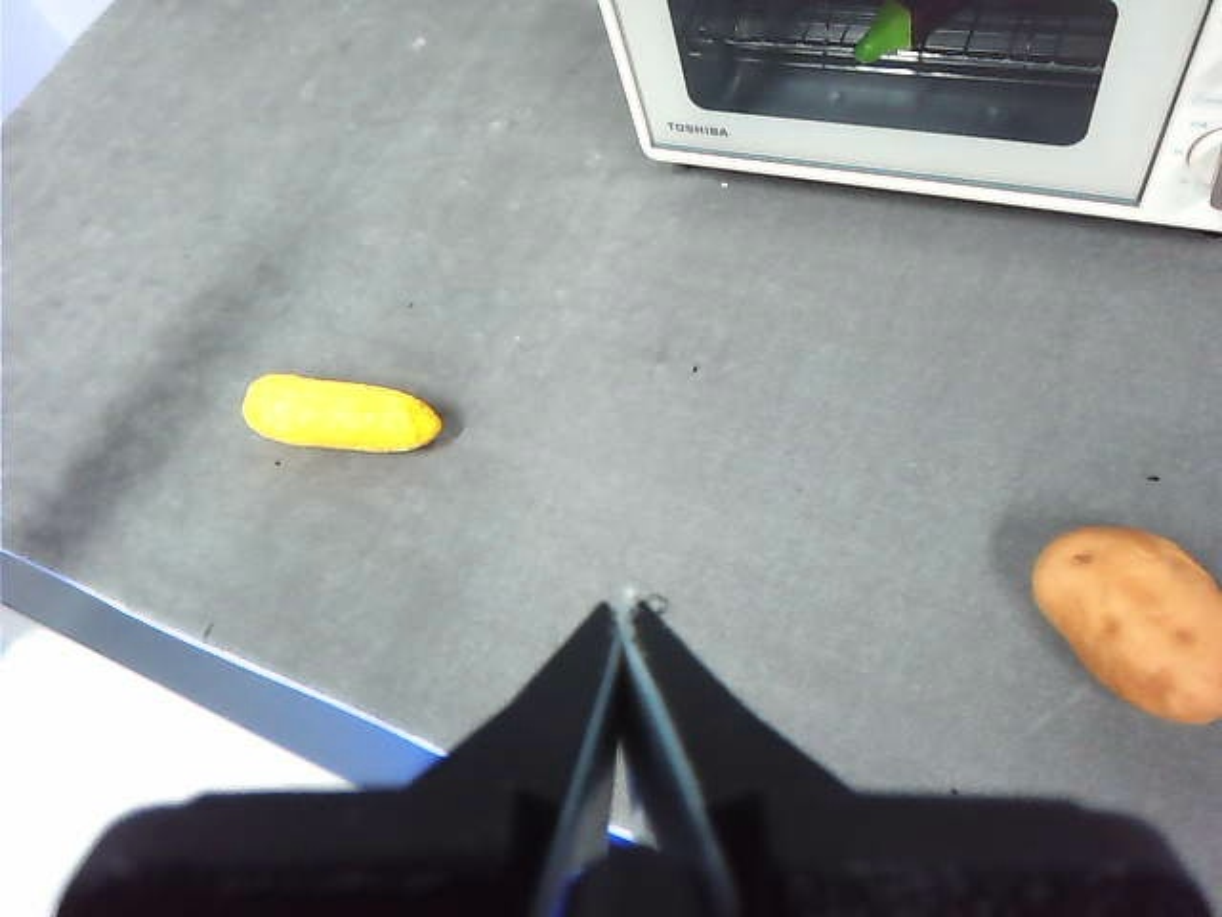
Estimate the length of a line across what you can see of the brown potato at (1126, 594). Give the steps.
Actual size: about 7.4 cm
Edge pixels: (1126, 528), (1126, 702)
Size in the image = 702 - 528 = 174 px
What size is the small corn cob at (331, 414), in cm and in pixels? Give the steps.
Actual size: about 13.0 cm
Edge pixels: (243, 403), (442, 429)
Size in the image = sqrt((442 - 243)^2 + (429 - 403)^2) = 201 px
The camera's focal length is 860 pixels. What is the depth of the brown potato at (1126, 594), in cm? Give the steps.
Depth = focal length * actual size / size in the image = 860 * 7.4 / 174 = 36.6 cm
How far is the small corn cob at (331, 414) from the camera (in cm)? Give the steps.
Depth = focal length * actual size / size in the image = 860 * 13.0 / 201 = 55.6 cm
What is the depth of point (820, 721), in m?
0.42
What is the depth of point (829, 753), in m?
0.41
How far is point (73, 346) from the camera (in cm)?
66.4
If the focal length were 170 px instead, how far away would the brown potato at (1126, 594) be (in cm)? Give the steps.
Depth = focal length * actual size / size in the image = 170 * 7.4 / 174 = 7.2 cm
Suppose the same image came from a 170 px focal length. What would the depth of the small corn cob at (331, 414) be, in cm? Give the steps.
Depth = focal length * actual size / size in the image = 170 * 13.0 / 201 = 11.0 cm
